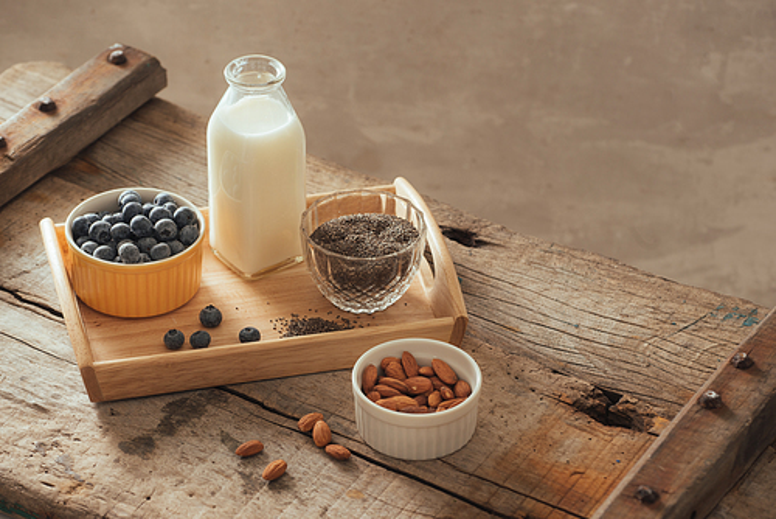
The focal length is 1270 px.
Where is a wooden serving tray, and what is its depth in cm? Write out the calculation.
Pixel: (249, 306)
Opposite edges: (75, 344), (463, 300)
Apparent size = √((463 - 75)² + (344 - 300)²) = 390 px
Actual size ≈ 28.5 cm
Depth = focal length × actual size / apparent size = 1270 × 28.5 / 390 = 92.8 cm
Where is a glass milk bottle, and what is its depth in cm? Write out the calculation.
Pixel: (255, 170)
Opposite edges: (255, 56), (256, 277)
Apparent size = √((256 - 255)² + (277 - 56)²) = 221 px
Actual size ≈ 16.7 cm
Depth = focal length × actual size / apparent size = 1270 × 16.7 / 221 = 96.0 cm
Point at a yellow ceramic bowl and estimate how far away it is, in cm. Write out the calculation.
Pixel: (134, 277)
Opposite edges: (70, 252), (199, 285)
Apparent size = √((199 - 70)² + (285 - 252)²) = 133 px
Actual size ≈ 9.8 cm
Depth = focal length × actual size / apparent size = 1270 × 9.8 / 133 = 93.6 cm
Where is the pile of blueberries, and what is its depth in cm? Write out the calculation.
Pixel: (137, 230)
Opposite edges: (73, 236), (197, 224)
Apparent size = √((197 - 73)² + (236 - 224)²) = 125 px
Actual size ≈ 9.2 cm
Depth = focal length × actual size / apparent size = 1270 × 9.2 / 125 = 93.5 cm
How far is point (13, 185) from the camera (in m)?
1.098
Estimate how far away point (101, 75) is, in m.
1.213
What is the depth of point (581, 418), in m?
0.904
